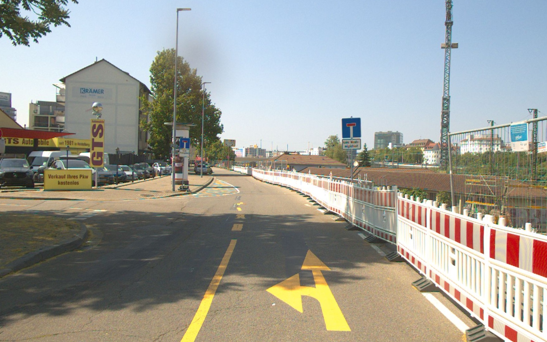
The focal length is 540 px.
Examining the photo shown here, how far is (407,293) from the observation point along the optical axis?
22.0 feet

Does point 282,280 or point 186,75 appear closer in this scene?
point 282,280

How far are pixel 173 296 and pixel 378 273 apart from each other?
307cm

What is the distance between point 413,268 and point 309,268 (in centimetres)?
163

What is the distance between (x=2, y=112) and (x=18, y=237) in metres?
62.1

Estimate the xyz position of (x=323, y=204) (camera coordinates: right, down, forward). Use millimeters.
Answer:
(1855, 1168, 19945)

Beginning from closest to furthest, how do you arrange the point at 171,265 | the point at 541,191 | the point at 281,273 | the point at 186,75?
the point at 281,273 < the point at 171,265 < the point at 541,191 < the point at 186,75

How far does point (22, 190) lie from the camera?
29746mm

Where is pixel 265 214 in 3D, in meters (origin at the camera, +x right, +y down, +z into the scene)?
(-0.26, 1.34, 17.49)

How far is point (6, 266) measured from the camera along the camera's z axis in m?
8.39

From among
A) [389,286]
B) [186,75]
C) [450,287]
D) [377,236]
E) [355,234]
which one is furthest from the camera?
[186,75]

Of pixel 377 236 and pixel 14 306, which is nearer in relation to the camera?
pixel 14 306

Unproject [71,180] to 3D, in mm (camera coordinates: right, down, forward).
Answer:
(-10909, 490, 29595)

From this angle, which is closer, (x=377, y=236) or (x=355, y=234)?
(x=377, y=236)

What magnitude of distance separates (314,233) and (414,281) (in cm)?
519

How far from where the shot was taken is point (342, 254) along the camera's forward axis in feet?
31.8

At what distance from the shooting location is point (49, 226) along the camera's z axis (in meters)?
12.7

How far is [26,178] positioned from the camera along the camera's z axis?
30.9m

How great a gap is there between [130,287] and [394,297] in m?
3.47

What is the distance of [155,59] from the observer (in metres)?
79.2

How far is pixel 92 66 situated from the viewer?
254ft

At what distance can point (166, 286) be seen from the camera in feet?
23.7

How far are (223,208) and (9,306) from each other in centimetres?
1398
